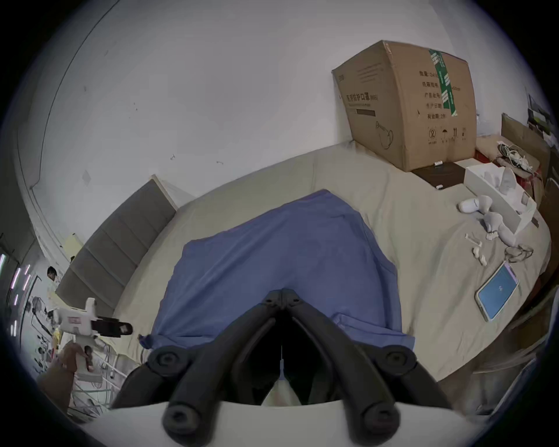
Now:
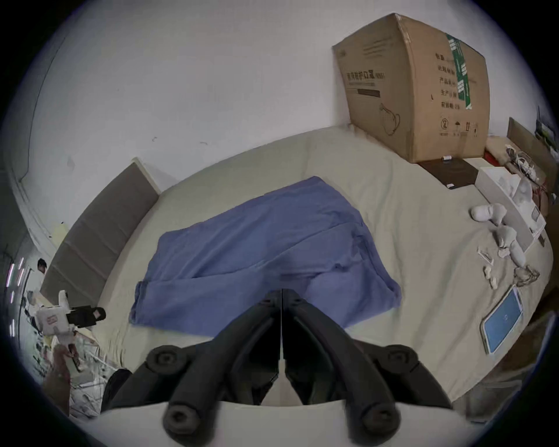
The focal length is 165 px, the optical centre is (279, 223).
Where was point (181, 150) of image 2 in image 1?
[198, 168]
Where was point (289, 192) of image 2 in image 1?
[302, 203]
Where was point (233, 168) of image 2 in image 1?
[249, 185]
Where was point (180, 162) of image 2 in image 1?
[197, 179]
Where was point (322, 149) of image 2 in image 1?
[328, 166]
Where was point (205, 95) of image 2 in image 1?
[221, 118]
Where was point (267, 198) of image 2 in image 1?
[283, 208]
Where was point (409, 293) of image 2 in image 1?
[405, 273]
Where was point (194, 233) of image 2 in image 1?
[218, 240]
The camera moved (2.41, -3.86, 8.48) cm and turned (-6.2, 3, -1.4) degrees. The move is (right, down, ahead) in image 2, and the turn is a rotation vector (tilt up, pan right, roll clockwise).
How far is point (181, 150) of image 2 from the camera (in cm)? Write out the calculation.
In image 1: (198, 168)
Lens distortion: too large to triangulate
Depth ~ 94.9 cm
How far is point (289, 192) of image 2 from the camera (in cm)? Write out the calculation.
In image 1: (302, 203)
Lens distortion: small
With the camera's turn undone = (302, 203) rotated by (6.2, -3, 1.4) degrees = (294, 185)
Parallax in y = 185 - 192 = -7 px, too small to triangulate
Depth ~ 46.9 cm
